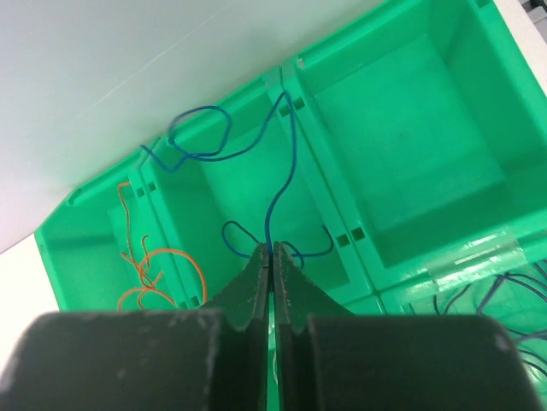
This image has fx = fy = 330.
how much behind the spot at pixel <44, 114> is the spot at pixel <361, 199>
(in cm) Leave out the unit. 5.7
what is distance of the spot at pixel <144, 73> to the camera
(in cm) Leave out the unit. 21.2
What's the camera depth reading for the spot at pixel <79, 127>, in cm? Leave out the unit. 23.4
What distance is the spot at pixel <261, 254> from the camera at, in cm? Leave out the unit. 12.7
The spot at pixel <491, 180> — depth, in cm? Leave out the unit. 23.7
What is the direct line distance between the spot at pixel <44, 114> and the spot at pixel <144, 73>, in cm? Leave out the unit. 6.8
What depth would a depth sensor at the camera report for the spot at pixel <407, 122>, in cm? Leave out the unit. 25.7
